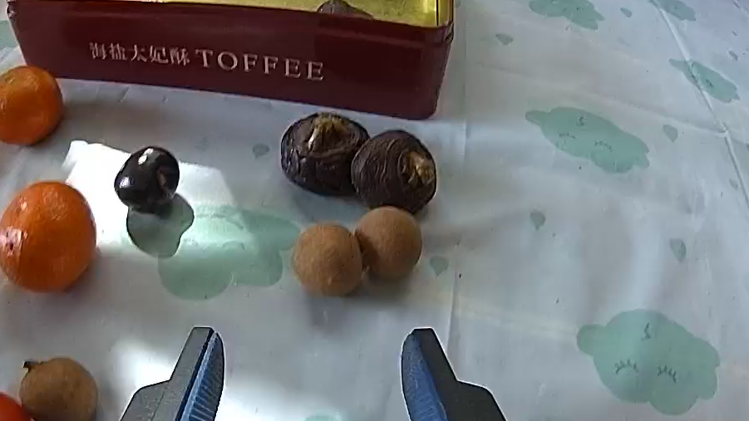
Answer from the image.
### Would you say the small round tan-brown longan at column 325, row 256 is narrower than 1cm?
nope

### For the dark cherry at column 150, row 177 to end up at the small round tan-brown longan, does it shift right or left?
right

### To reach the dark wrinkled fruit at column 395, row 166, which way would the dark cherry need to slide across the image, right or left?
right

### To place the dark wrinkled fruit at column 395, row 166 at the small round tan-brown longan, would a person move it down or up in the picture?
down

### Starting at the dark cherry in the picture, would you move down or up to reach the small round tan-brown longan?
down

